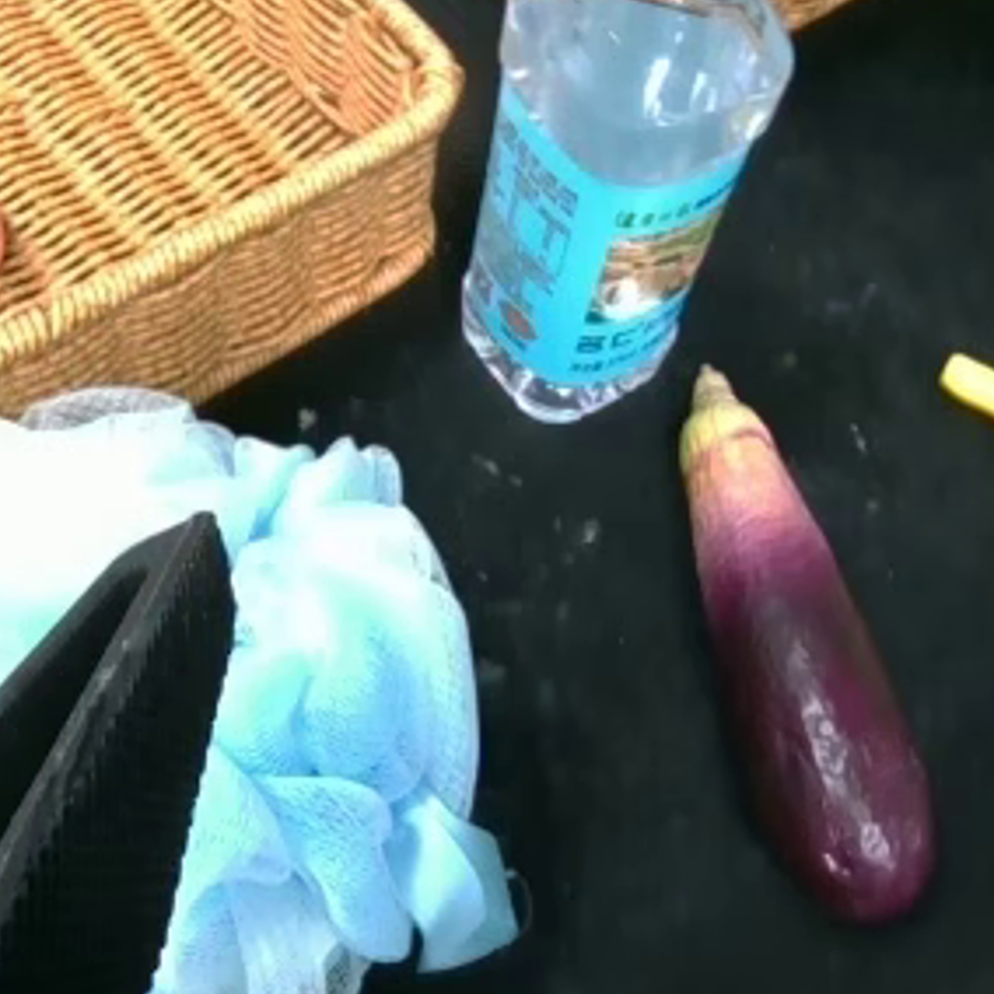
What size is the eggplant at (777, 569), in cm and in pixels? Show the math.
Actual span ≈ 16.7 cm
Edge pixels: (722, 375), (878, 920)
Span in pixels = sqrt((878 - 722)^2 + (920 - 375)^2) = 567 px
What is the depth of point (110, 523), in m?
0.195
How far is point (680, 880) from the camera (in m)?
0.296
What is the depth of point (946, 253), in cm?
41.4
